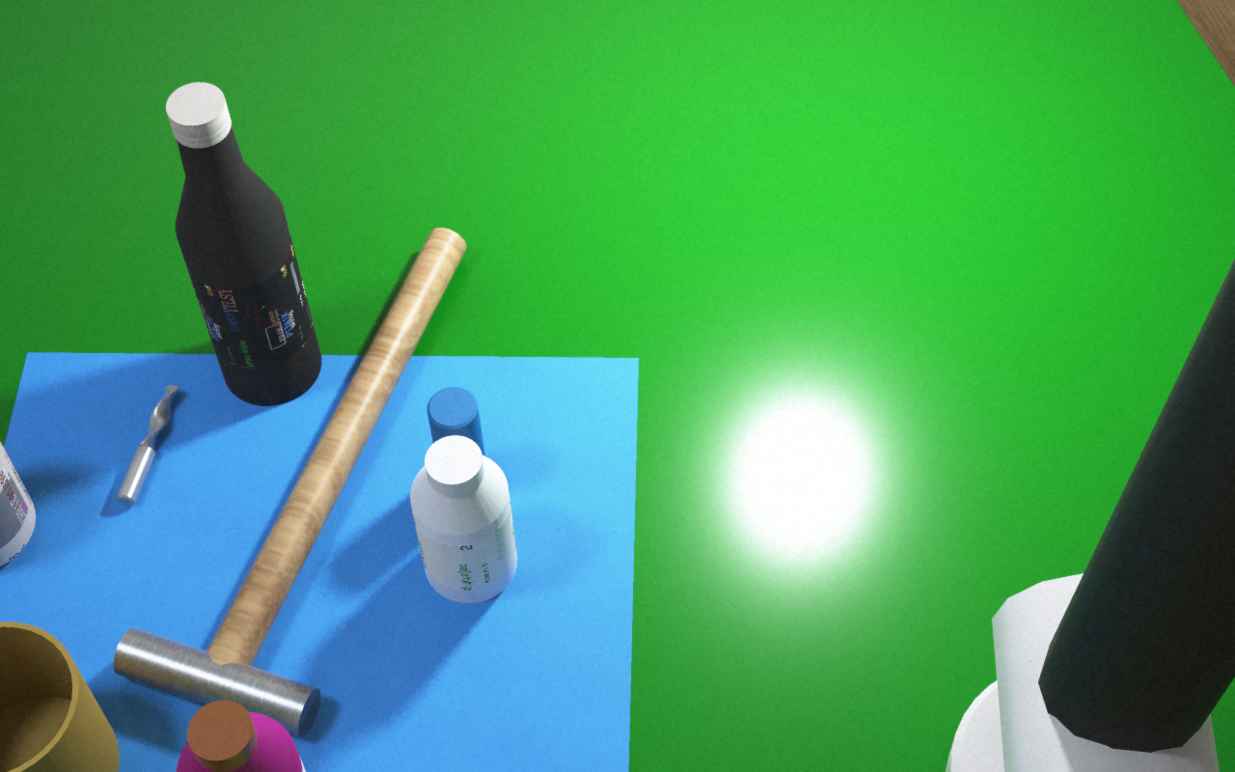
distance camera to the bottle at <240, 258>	102.7cm.
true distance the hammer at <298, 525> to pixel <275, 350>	10.6cm.
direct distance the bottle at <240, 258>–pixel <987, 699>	46.0cm.
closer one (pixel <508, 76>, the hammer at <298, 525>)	The hammer at <298, 525>.
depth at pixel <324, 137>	126.3cm.
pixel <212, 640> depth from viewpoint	103.1cm.
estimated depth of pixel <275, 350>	109.9cm.
